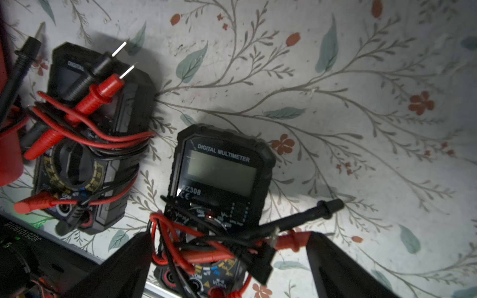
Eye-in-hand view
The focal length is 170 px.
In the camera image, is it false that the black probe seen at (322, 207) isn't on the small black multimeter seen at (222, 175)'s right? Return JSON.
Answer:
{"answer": "yes"}
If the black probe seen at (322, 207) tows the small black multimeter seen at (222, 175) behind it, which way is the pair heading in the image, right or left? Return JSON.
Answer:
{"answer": "right"}
